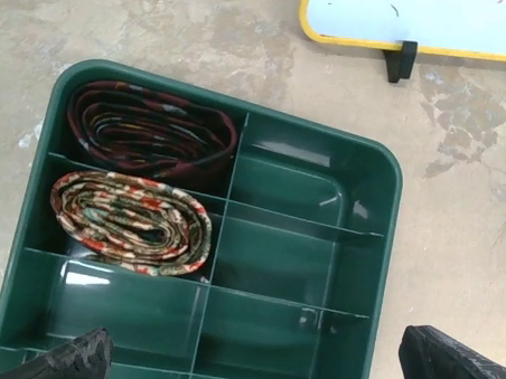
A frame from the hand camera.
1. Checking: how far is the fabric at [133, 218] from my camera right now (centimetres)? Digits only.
31.8
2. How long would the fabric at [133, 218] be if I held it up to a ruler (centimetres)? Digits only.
10.0
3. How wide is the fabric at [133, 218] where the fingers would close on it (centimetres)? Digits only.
5.7
